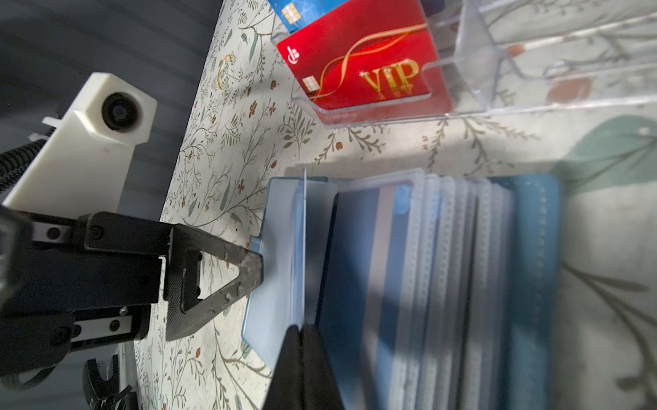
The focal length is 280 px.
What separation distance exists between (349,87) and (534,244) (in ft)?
0.33

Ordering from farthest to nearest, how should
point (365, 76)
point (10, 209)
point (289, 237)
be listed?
point (289, 237) → point (365, 76) → point (10, 209)

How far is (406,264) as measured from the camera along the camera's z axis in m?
0.09

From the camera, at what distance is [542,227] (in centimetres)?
8.5

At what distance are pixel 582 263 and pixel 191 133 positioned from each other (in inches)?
19.59

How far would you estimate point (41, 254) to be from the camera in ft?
0.41

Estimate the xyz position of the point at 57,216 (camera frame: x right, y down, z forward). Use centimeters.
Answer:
(-14.6, 0.6, 13.9)

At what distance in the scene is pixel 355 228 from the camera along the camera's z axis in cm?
11.8

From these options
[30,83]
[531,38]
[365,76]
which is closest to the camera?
[531,38]

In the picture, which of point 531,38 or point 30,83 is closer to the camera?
point 531,38

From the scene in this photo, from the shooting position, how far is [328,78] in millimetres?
146

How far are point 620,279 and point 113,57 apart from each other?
639 mm

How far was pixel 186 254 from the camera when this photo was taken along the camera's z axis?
0.571 feet

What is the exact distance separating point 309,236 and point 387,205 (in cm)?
5.8

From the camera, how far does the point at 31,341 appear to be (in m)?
0.11

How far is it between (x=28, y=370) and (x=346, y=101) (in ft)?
0.60

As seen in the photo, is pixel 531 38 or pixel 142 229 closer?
pixel 531 38

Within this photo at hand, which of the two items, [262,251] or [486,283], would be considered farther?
[262,251]

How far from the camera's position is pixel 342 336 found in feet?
0.37

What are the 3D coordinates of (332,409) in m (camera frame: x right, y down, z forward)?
(0.001, 0.041, 0.064)

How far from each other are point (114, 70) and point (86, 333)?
0.49m

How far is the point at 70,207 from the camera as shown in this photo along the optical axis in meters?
0.14

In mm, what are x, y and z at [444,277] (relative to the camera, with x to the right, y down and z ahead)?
(33, 19, 85)
